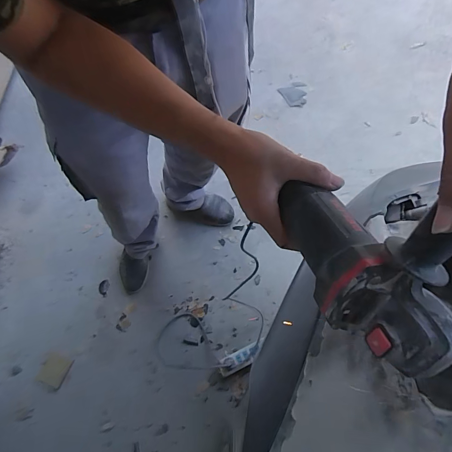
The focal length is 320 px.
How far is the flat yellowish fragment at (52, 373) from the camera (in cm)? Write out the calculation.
Edges: (62, 355), (45, 385)
Physical span ≈ 11.7 cm
Apparent span = sqrt((62 - 45)^2 + (385 - 355)^2) = 34 px
Distance = focal length * physical span / apparent span = 320 * 11.7 / 34 = 110.1 cm
